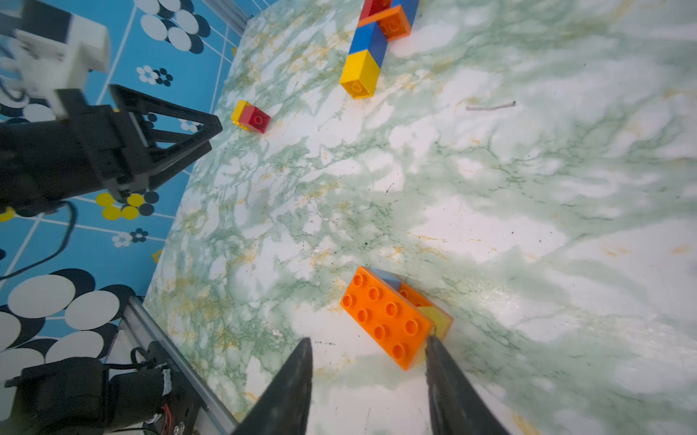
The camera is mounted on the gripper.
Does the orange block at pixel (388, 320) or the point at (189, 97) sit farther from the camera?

It would be the point at (189, 97).

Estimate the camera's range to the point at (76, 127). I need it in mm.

Depth: 174 mm.

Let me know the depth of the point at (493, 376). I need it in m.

0.169 m or so.

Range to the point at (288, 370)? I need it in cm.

I'd estimate 7.5 cm.

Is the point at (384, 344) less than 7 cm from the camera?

no

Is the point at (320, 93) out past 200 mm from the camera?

yes

